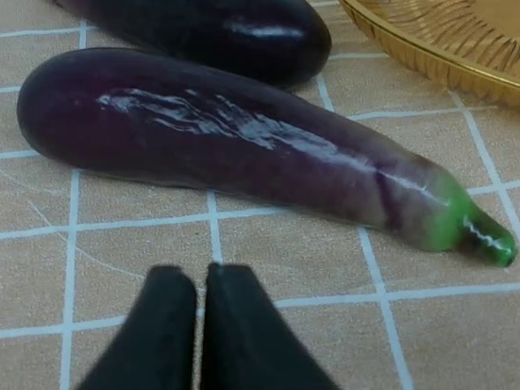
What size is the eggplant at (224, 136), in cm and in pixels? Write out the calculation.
Physical size ≈ 15.2 cm
Opposite edges: (20, 89), (468, 193)
Size in pixels = √((468 - 20)² + (193 - 89)²) = 460 px
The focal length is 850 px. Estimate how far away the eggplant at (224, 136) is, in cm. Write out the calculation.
Distance from the camera = focal length × physical size / size in pixels = 850 × 15.2 / 460 = 28.1 cm
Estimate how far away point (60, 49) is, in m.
0.37
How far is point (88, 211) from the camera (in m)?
0.30
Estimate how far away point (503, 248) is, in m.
0.26
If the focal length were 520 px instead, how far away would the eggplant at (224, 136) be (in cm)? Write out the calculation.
Distance from the camera = focal length × physical size / size in pixels = 520 × 15.2 / 460 = 17.2 cm
